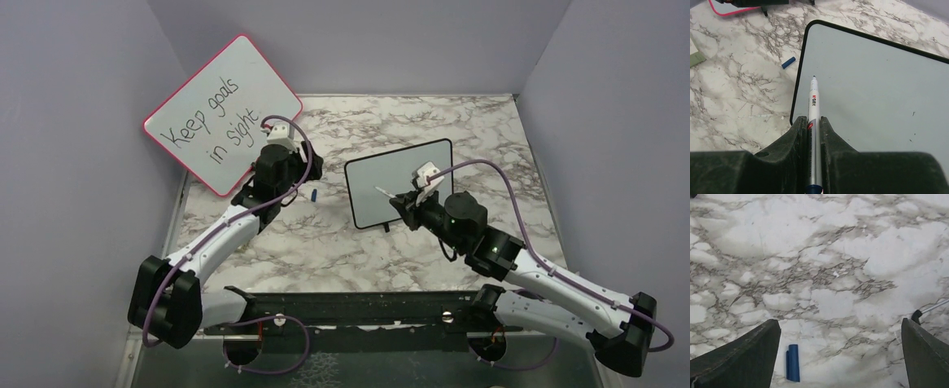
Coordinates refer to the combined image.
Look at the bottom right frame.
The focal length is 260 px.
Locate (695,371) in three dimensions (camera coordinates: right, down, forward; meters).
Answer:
(-0.035, 0.023, 0.080)

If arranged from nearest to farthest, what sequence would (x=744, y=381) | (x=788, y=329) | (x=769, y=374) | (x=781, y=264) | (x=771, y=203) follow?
(x=744, y=381) < (x=769, y=374) < (x=788, y=329) < (x=781, y=264) < (x=771, y=203)

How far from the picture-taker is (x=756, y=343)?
0.111 meters

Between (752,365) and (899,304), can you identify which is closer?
(752,365)

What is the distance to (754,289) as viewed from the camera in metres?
0.325

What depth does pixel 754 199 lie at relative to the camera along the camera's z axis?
36.3cm

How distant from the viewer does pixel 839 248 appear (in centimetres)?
37.0

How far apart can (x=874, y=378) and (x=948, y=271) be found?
0.708ft

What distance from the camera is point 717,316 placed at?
0.306 meters

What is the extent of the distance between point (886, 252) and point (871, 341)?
0.137 meters

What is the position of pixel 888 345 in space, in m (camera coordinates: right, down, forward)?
(0.092, 0.073, 0.342)

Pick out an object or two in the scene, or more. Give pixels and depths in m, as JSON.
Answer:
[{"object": "blue cap", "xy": [792, 362], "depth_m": 0.301}]

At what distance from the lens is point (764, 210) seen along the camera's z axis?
361mm

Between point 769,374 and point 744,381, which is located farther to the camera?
point 769,374

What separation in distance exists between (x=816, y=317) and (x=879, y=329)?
86 mm

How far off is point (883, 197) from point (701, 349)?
1.104 ft

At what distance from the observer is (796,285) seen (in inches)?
13.33

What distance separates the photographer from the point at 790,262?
0.346 m
